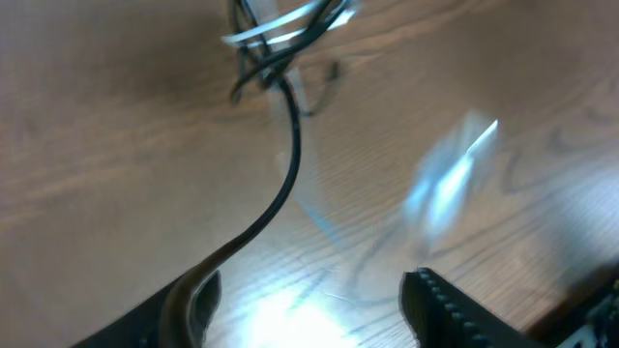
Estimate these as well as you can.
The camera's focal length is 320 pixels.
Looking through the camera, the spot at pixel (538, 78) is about 408 mm away.
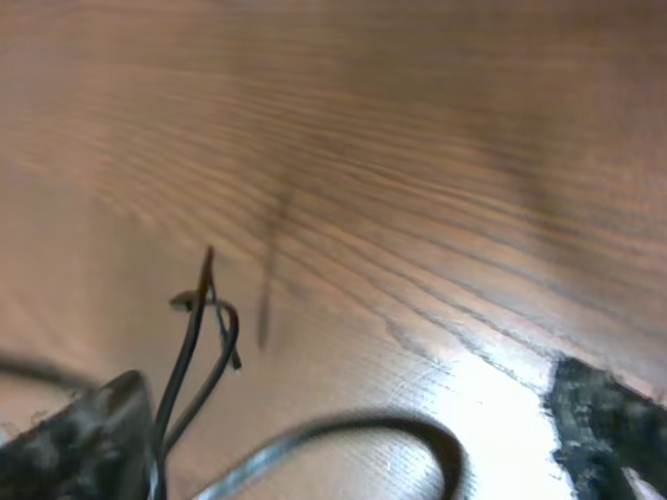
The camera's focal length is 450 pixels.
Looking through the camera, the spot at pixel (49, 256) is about 570 mm away.
